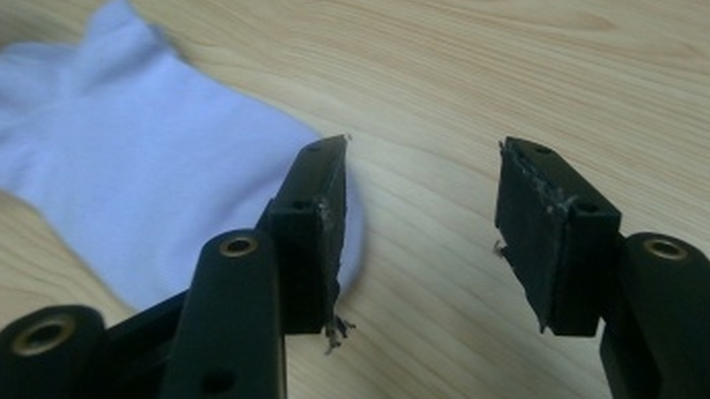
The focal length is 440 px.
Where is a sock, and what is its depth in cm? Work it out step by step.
Location: (145, 155)
Edges: (46, 219), (169, 47)
Apparent size = √((169 − 46)² + (219 − 47)²) = 211 px
Physical size ≈ 8.4 cm
Depth = focal length × physical size ÷ apparent size = 440 × 8.4 ÷ 211 = 17.5 cm
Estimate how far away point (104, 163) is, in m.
0.178
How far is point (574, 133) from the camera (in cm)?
17.0
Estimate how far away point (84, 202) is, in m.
0.170
